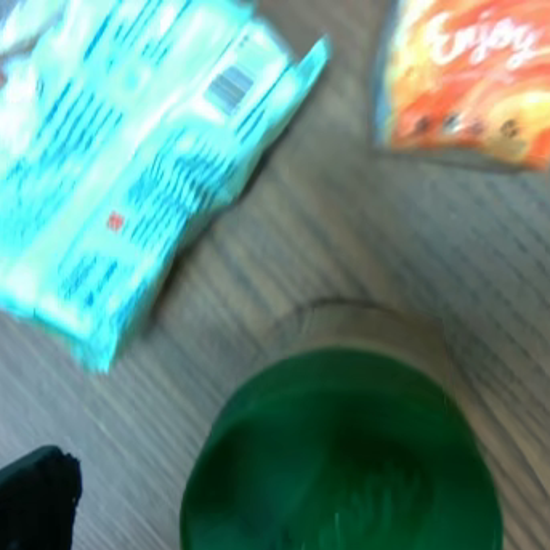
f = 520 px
If the arm slides the teal packet at 109,149 to the right in the image, does that move it toward or away from the green-lidded jar?
A. away from
B. toward
B
From the camera's spot, on which side of the green-lidded jar should I tell someone to look for the teal packet at 109,149, right or left?
A. right
B. left
B
Suppose you skip the teal packet at 109,149 except when it is nearer the camera than the green-lidded jar. Do you skip the teal packet at 109,149?
A. no
B. yes
B
With y measured upward from the image's bottom edge, which of the teal packet at 109,149 or the green-lidded jar comes first when sorting by y ascending?
A. the green-lidded jar
B. the teal packet
A
If the photo is rotated 90 degrees clockwise, which ends up farther left: the green-lidded jar or the teal packet at 109,149?
A. the teal packet
B. the green-lidded jar
B
